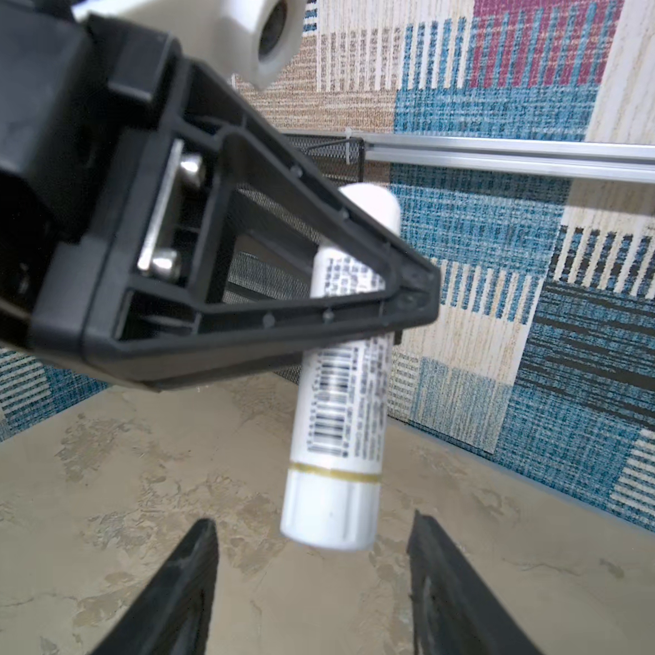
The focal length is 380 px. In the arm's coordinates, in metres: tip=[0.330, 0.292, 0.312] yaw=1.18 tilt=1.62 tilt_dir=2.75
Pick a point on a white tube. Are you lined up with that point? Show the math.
White tube: at (341, 404)
Spot straight below the gripper: (310, 543)
Error right in the picture ≈ 0.007 m
Error up in the picture ≈ 0.013 m
Picture right, in the arm's axes = (cos(yaw), sin(yaw)) = (cos(1.18), sin(1.18)) = (0.381, 0.925)
Picture up, in the arm's axes = (-sin(yaw), cos(yaw)) = (-0.925, 0.381)
Move = error right × picture right + error up × picture up = 0.007 × (0.381, 0.925) + 0.013 × (-0.925, 0.381) = (-0.009, 0.011) m
Goal = tip + move = (0.330, 0.292) + (-0.009, 0.011) = (0.321, 0.303) m
Length of the move = √((-0.009)² + 0.011²) = 0.014 m
Lined up (within 0.02 m)? 0.014 < 0.02, so yes
